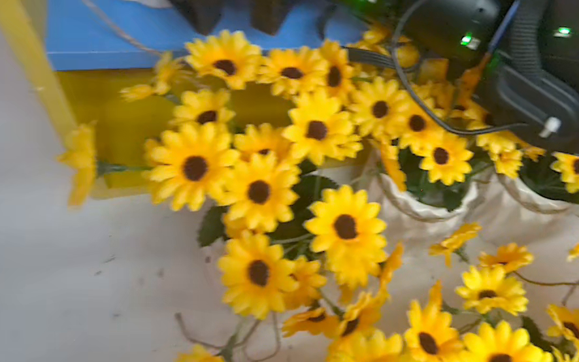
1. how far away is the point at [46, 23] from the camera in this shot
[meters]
Around 0.260 meters.
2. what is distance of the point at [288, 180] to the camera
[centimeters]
Approximately 21.6 centimeters.
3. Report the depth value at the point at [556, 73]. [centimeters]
It's about 18.3 centimeters away.
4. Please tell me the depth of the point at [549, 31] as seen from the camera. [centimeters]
It's roughly 18.4 centimeters from the lens.
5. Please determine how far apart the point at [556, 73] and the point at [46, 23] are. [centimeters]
Straight line: 25.6 centimeters.
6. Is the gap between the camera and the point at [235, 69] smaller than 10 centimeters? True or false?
false
